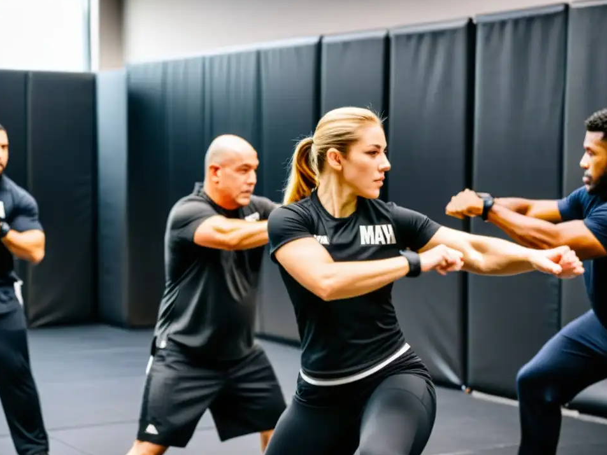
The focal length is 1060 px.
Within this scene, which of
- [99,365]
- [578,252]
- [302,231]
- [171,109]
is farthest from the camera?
[171,109]

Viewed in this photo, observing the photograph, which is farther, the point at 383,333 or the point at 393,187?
the point at 393,187

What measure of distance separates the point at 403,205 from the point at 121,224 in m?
3.59

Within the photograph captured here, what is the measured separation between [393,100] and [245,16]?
11.2 feet

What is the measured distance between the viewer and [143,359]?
8950 mm

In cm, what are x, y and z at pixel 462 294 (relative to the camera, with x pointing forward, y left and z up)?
(751, -113, -48)

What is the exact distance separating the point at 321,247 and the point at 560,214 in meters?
2.09

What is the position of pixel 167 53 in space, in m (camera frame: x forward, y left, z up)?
(11.84, 1.52, 1.96)

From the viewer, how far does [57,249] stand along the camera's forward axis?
10.7 meters

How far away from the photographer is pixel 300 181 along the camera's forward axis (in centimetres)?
373

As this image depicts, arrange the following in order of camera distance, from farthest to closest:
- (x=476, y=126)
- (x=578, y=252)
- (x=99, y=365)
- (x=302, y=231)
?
(x=99, y=365) → (x=476, y=126) → (x=578, y=252) → (x=302, y=231)

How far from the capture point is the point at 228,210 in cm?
477

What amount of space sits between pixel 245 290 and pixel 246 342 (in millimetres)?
239

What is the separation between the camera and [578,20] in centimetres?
659

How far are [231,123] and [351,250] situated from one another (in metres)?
6.42

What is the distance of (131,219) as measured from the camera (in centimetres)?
1040

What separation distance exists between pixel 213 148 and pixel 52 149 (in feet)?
20.3

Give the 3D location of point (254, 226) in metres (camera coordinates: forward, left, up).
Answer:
(4.45, 0.21, 0.01)

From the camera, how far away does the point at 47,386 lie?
781 centimetres

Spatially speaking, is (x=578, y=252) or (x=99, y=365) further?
(x=99, y=365)

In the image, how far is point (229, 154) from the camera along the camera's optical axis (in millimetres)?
4695

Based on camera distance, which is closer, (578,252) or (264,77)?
(578,252)

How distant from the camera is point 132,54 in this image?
12295mm
